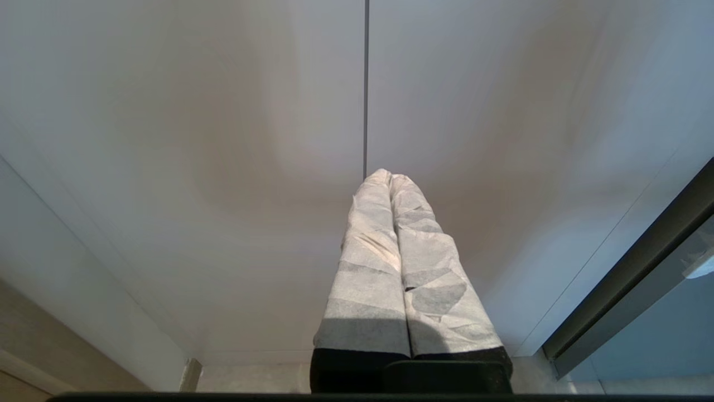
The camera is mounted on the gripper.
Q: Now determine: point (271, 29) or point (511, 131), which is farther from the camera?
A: point (511, 131)
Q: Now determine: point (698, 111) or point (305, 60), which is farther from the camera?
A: point (698, 111)
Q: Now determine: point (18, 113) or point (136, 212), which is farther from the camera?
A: point (136, 212)
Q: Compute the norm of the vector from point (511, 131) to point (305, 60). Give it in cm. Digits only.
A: 29.0
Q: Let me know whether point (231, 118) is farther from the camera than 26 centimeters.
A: yep
